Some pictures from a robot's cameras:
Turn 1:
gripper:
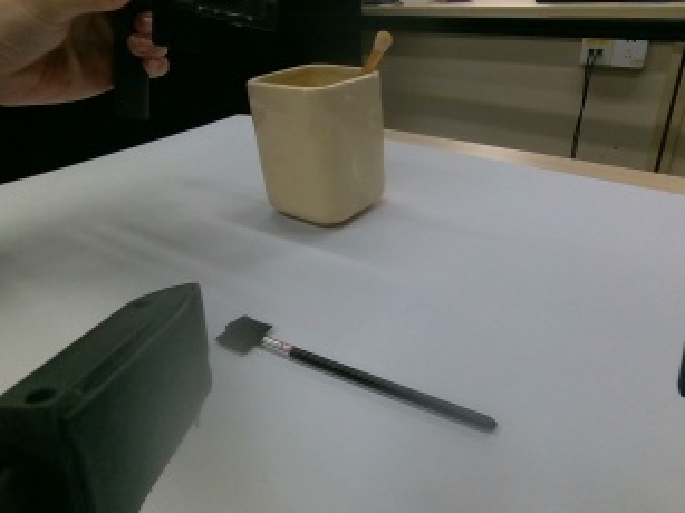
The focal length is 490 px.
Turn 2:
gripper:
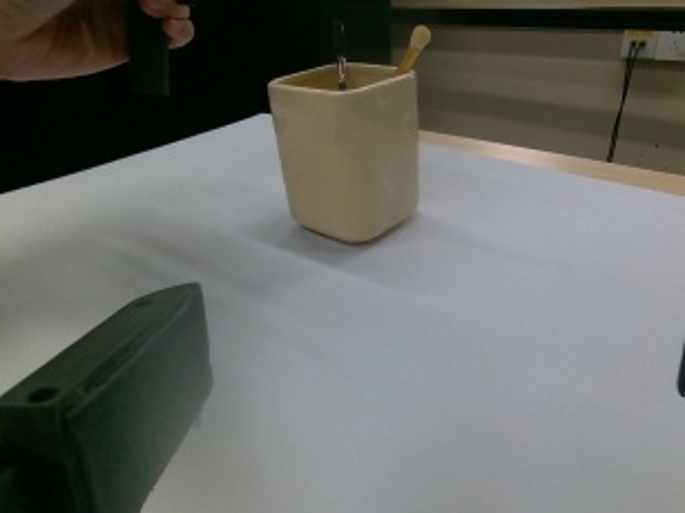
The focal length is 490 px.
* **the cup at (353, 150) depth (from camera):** 31.0 centimeters.
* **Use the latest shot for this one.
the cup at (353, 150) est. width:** 9.8 centimeters.
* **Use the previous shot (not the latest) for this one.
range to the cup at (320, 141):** 34.9 centimeters.
